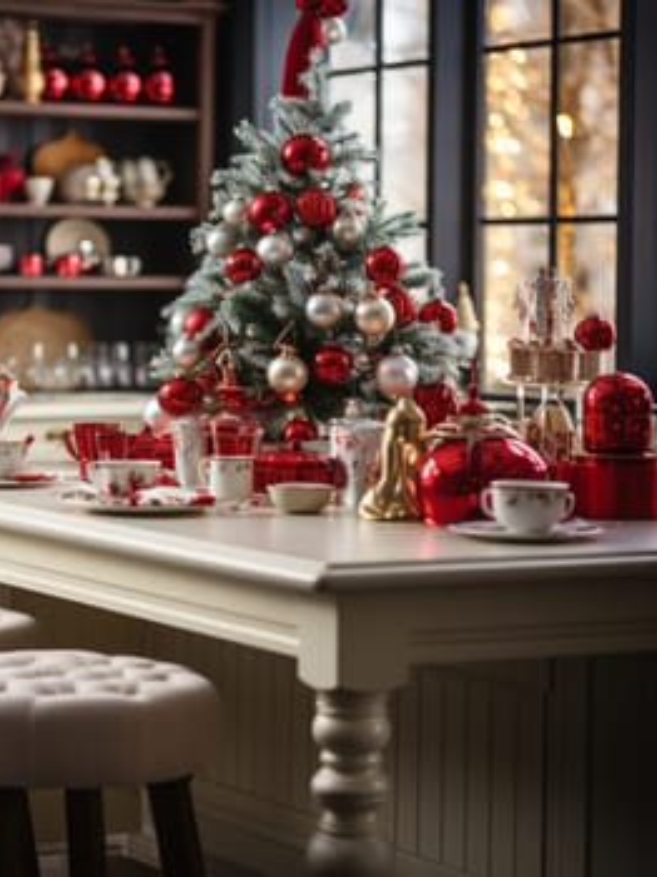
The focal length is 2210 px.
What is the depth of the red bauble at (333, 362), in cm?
381.1
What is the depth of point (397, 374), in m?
3.29
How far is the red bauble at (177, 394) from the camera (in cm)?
382.6
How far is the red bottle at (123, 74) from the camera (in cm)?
701.6
